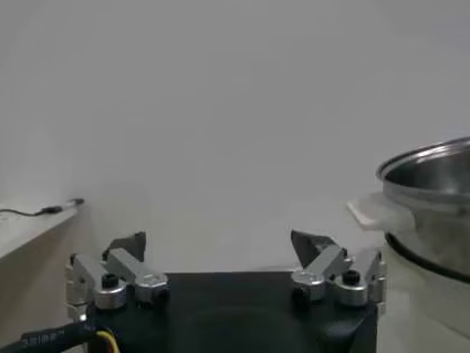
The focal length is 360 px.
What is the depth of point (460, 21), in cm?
63.9
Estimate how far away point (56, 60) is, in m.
0.738
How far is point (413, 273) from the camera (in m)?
0.330
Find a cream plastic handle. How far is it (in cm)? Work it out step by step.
Position in the image: (379, 215)
Edge pixels: (350, 212), (409, 212)
Size in pixels = 409 − 350 = 59 px
Real size ≈ 5.5 cm
Distance from the camera = focal length × real size ÷ size in pixels = 360 × 5.5 ÷ 59 = 33.6 cm
